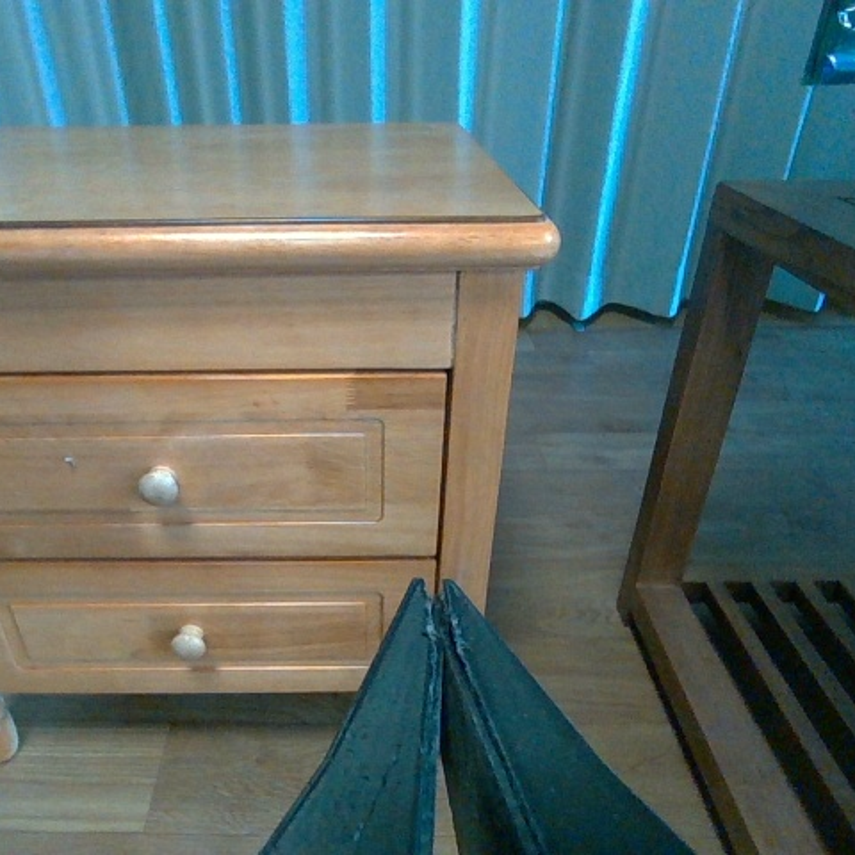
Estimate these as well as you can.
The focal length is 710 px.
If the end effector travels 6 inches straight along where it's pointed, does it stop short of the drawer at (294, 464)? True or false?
true
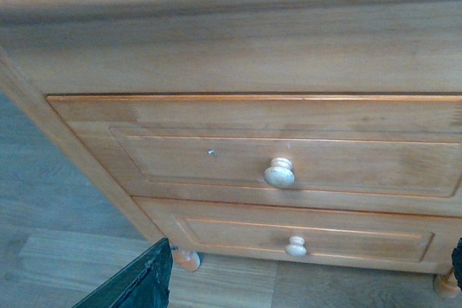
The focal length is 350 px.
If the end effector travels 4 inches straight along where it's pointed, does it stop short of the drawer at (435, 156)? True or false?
true
